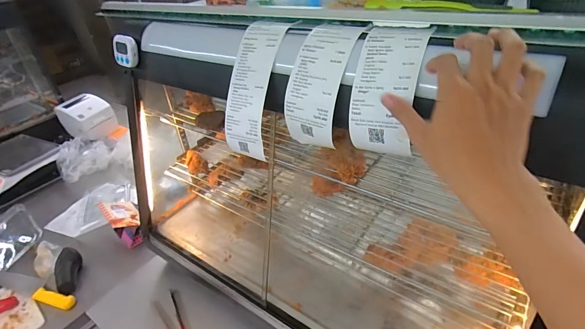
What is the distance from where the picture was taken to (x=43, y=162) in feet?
5.062

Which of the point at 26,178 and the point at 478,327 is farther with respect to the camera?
the point at 26,178

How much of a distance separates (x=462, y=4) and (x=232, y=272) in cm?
68.2

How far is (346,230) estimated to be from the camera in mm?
859

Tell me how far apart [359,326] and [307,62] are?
500 millimetres

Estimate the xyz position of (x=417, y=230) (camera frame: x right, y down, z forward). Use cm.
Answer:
(26.5, 13.9, 72.2)

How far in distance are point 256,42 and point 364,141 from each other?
0.803 feet

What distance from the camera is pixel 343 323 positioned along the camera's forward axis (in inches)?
26.06

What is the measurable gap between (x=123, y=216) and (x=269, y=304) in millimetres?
675

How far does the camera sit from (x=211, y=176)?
963 millimetres

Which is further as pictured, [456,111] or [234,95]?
[234,95]

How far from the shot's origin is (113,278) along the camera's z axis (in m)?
1.052

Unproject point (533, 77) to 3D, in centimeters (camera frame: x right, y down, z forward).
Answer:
(21.7, -7.8, 30.6)

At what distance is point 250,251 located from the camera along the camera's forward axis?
2.794ft

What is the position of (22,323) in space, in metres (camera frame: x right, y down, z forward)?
(-0.730, 0.431, 0.920)

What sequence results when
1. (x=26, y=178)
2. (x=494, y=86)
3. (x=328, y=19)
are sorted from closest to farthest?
1. (x=494, y=86)
2. (x=328, y=19)
3. (x=26, y=178)

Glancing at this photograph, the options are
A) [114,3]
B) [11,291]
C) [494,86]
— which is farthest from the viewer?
[11,291]

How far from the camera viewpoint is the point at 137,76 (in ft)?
2.522

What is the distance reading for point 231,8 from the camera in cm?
66.0

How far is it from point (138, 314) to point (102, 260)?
24.1cm

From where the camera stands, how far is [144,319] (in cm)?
95.7

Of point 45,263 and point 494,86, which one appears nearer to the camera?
point 494,86
